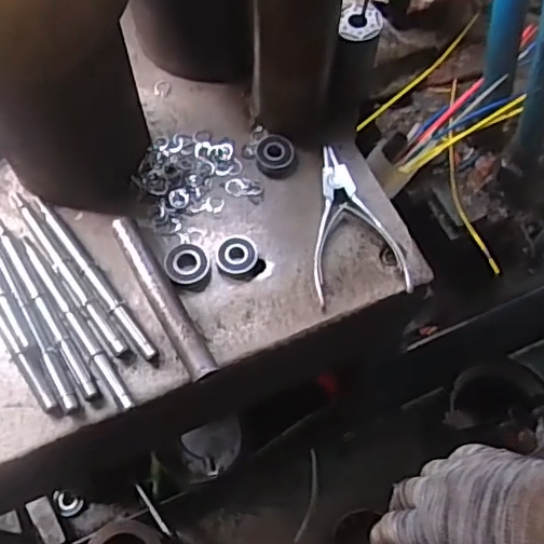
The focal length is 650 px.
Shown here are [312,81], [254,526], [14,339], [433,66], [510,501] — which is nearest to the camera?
[510,501]

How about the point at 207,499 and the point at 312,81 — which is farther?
the point at 207,499

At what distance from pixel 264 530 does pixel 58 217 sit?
1.651 feet

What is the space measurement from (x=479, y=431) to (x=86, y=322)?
458 millimetres

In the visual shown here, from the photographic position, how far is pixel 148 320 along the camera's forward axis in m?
0.469

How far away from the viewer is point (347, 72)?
528mm

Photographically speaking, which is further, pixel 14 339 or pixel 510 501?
pixel 14 339

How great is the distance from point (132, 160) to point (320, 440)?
1.622ft

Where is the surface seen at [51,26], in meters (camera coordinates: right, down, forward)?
(-0.120, -0.132, 0.358)

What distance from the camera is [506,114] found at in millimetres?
581

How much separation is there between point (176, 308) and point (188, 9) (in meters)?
0.244

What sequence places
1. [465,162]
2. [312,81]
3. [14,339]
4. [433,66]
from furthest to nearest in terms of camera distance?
[433,66] > [465,162] > [312,81] > [14,339]

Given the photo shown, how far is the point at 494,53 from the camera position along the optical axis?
1.815 ft

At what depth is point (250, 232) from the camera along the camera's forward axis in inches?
19.81

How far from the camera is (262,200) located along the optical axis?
1.692ft

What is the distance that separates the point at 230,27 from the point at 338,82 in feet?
0.322

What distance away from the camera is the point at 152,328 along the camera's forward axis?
1.529ft

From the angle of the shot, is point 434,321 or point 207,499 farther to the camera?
point 207,499

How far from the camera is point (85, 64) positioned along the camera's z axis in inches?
15.86

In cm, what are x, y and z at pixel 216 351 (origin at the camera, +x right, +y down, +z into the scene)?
(-4.0, 5.7, 46.0)

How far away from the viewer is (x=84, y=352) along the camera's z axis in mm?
449

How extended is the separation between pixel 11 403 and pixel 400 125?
448 millimetres

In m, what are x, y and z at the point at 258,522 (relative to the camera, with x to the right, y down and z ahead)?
(-0.018, 0.320, 0.811)
